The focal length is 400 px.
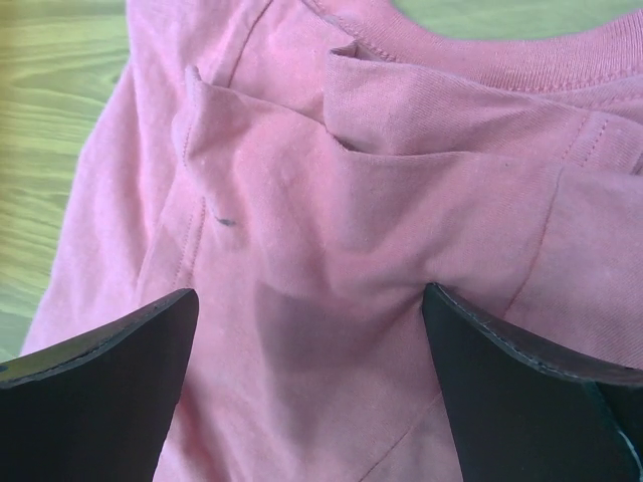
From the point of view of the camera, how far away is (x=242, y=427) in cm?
17.6

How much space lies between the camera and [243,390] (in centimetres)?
17.4

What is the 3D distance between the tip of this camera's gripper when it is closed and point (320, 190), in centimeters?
4.1

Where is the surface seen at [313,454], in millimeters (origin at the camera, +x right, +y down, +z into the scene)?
(-4, 85, 159)

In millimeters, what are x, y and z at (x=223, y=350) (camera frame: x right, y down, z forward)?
(-45, 48, 177)

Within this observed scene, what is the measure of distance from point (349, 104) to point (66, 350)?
11.5 cm

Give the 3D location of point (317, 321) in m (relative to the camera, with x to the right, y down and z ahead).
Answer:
(-0.002, 0.030, 0.155)

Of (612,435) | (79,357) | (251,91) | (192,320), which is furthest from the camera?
(251,91)

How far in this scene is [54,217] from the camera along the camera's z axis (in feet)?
0.791

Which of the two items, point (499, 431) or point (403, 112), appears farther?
point (403, 112)

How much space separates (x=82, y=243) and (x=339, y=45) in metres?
0.170

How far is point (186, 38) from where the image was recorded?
17.9 centimetres

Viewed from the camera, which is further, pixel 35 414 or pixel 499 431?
pixel 499 431

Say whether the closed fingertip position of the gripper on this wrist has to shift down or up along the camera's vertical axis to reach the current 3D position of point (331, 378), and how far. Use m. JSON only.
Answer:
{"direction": "down", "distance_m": 0.034}

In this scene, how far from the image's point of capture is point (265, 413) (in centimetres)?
16.8

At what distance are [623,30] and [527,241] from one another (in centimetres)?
6.9

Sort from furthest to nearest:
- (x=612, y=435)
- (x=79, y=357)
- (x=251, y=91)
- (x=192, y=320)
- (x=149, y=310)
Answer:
(x=251, y=91) → (x=192, y=320) → (x=149, y=310) → (x=79, y=357) → (x=612, y=435)

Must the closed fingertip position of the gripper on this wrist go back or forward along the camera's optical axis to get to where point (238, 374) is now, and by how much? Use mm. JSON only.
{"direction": "forward", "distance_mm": 25}

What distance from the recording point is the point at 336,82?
146 mm

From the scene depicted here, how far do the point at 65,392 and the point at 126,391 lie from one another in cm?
2.3

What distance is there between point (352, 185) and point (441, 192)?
3.1cm

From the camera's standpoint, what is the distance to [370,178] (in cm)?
14.1

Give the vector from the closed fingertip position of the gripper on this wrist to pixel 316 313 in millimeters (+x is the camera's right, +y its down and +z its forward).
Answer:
(3, 8, 6)

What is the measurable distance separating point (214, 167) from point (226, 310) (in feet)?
0.204

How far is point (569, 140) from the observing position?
12.5 cm

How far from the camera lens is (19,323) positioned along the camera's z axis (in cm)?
26.3

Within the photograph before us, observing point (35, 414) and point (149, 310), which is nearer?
point (35, 414)
